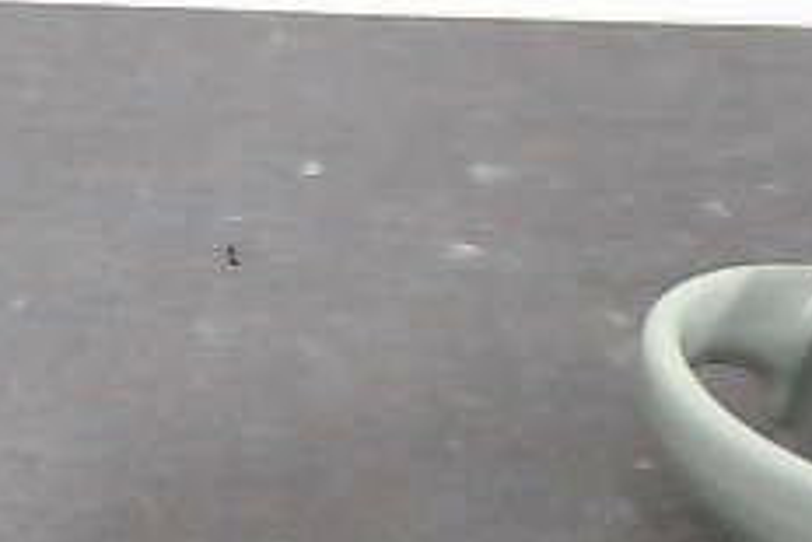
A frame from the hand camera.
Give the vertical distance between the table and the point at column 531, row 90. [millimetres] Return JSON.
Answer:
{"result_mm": 0}
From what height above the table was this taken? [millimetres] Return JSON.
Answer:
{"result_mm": 214}
